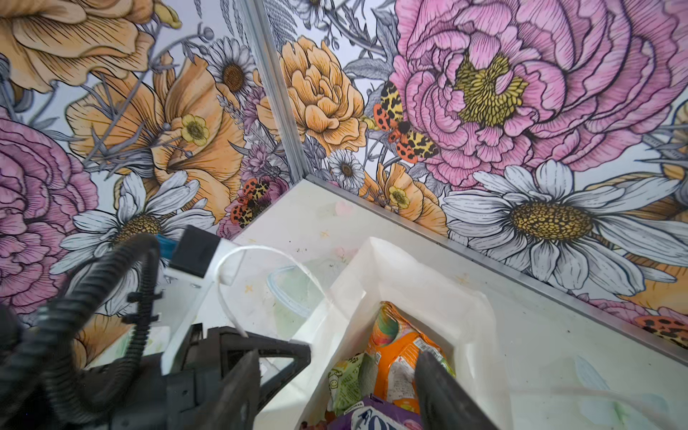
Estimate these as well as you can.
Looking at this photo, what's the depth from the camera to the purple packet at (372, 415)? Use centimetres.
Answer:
It's 24.7 centimetres away.
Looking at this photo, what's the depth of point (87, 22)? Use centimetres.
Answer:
It's 36.5 centimetres away.
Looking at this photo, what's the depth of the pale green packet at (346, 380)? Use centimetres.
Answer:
It's 30.6 centimetres away.
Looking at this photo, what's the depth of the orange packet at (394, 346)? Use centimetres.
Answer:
It's 30.9 centimetres away.
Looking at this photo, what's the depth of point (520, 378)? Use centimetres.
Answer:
It's 38.2 centimetres away.
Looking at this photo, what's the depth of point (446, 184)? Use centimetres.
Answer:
It's 48.9 centimetres away.
